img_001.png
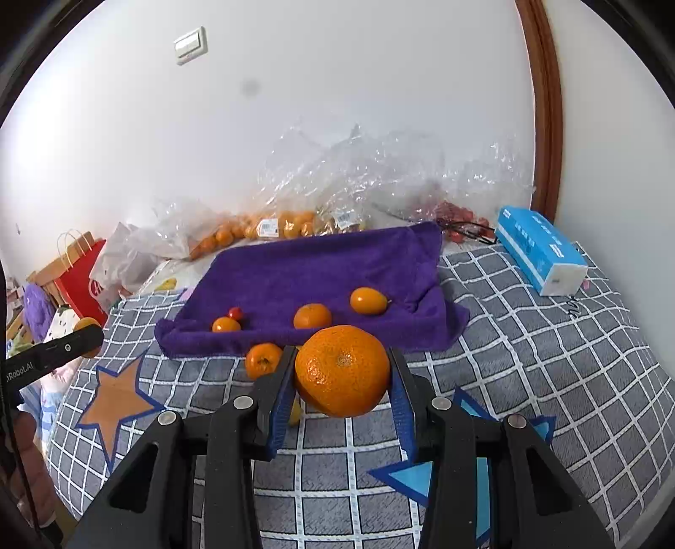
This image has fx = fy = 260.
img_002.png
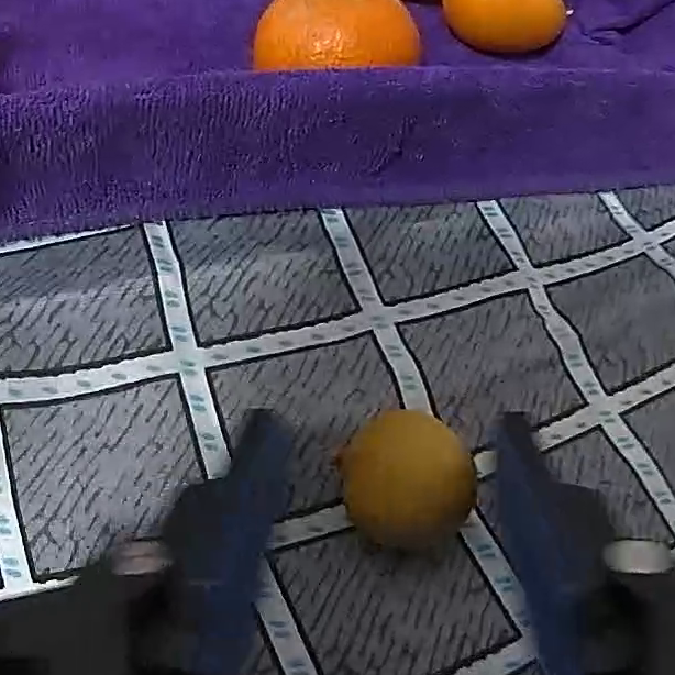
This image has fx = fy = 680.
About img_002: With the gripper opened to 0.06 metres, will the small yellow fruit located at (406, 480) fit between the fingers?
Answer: Yes
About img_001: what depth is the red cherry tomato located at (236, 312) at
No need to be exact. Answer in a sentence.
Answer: The depth of the red cherry tomato located at (236, 312) is 0.31 metres.
